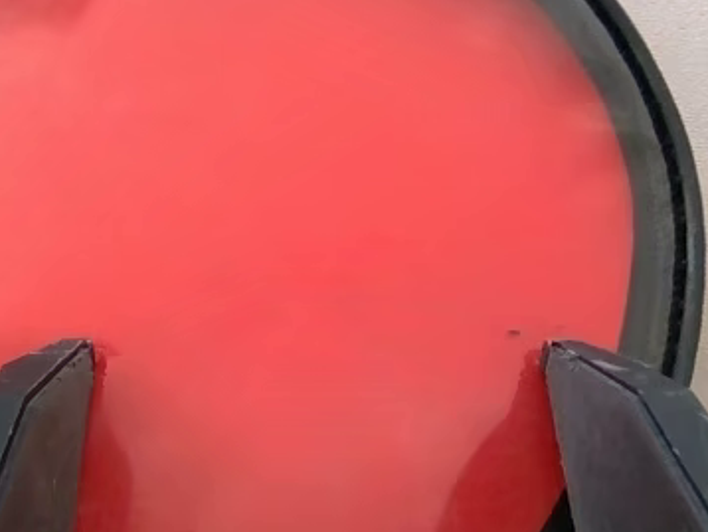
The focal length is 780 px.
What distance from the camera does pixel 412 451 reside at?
123 mm

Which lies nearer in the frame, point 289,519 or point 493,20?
point 289,519

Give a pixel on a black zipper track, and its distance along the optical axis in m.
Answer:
[679, 226], 0.146 m

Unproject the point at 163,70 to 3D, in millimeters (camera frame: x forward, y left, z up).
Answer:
(145, 36, 36)

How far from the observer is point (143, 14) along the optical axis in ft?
0.49

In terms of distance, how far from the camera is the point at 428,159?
14.5 centimetres

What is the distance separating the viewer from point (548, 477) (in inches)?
4.88

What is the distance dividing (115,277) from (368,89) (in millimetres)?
59

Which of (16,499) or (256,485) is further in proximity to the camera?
(256,485)

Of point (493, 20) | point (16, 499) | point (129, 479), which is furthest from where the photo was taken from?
point (493, 20)

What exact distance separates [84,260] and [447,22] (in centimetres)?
8.4

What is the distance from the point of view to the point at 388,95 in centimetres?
14.9

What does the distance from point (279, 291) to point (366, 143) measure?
3.3cm

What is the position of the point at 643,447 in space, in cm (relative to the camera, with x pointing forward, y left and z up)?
(9.5, -3.4, -2.2)

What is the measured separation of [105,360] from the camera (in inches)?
4.75

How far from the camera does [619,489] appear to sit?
0.330ft

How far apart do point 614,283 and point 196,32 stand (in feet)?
0.29

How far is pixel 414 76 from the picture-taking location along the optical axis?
0.15 m
